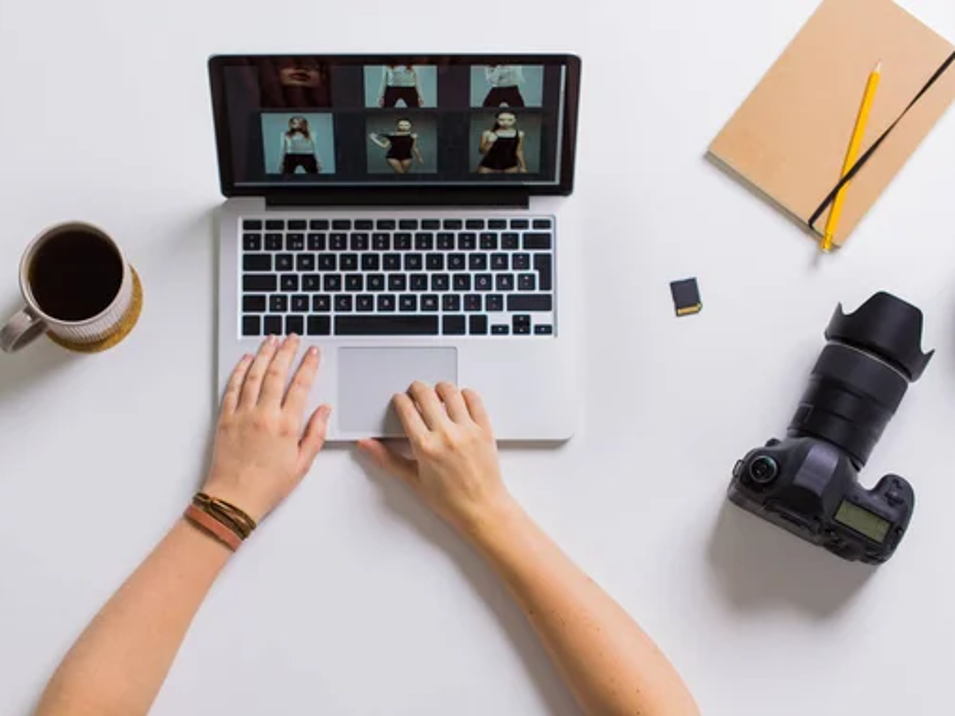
The distance of the laptop keyboard at x=398, y=277 from the yellow pencil at x=852, y=159 is about forty-one centimetres.
The distance of the camera lens at x=861, y=375 from the white ceramic mug at x=70, y=289 is about sixty-six centimetres.
The distance of the laptop at x=402, y=228 from the dslr camera at x=842, y=438 is about forty-one centimetres.
The distance of the point at x=16, y=602 from the point at x=615, y=245 is about sixty centimetres.
The distance of the point at x=825, y=25 from the point at x=422, y=326 is about forty-five centimetres.
In this image, the depth of the laptop keyboard is roughly one hundred twenty-nine centimetres.
Seen from the camera, the dslr camera lies at a depth of one hundred twenty-five centimetres.
